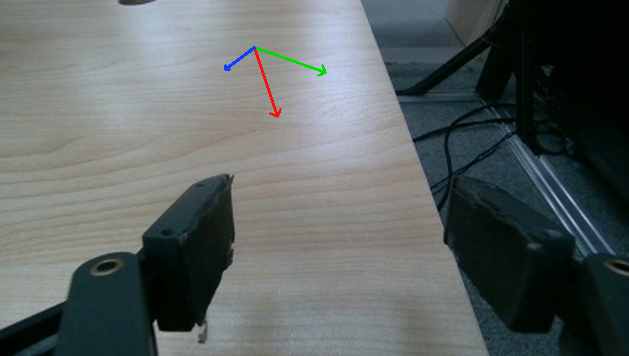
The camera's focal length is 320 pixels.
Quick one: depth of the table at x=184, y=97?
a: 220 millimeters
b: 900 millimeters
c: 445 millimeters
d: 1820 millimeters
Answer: a
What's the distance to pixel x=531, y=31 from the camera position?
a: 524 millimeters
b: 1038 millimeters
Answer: b
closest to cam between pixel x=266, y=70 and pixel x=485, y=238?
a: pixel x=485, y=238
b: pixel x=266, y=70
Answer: a
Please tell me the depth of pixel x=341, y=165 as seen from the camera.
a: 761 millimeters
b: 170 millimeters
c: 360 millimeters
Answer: b
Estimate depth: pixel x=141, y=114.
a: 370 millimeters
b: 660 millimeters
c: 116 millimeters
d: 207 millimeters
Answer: d
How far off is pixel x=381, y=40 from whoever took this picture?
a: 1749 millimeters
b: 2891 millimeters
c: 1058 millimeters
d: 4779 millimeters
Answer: a
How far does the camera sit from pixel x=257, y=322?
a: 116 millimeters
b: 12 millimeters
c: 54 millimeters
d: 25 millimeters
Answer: a
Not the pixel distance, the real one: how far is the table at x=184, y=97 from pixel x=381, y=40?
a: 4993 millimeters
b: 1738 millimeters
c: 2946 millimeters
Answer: b
